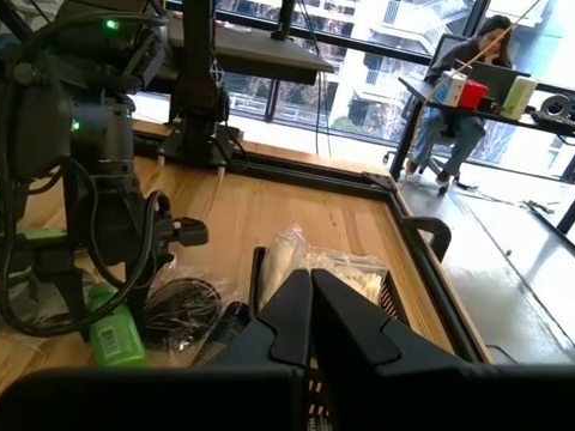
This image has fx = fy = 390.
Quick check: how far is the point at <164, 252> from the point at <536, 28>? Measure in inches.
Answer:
157.5in
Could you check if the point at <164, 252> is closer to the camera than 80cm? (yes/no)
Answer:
Yes
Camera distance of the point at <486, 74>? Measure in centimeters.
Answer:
222.9cm
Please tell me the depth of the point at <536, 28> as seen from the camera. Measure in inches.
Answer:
129.3in
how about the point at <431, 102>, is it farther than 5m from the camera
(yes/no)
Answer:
No
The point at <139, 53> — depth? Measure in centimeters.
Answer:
30.2cm
